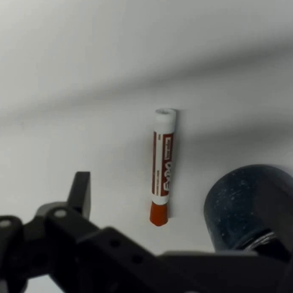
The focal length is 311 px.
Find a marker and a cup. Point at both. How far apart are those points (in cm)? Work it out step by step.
Marker: pixel (163, 164), depth ≈ 28.3 cm
Cup: pixel (235, 202), depth ≈ 25.8 cm
Offset across the image ≈ 6.3 cm
Depth offset = 28.3 - 25.8 = 2.5 cm
Straight-line distance = sqrt(offset across the image^2 + depth offset^2) = sqrt(6.3^2 + 2.5^2) = 6.8 cm
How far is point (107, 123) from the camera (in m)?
0.28
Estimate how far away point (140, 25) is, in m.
0.24
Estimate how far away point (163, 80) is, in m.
0.26
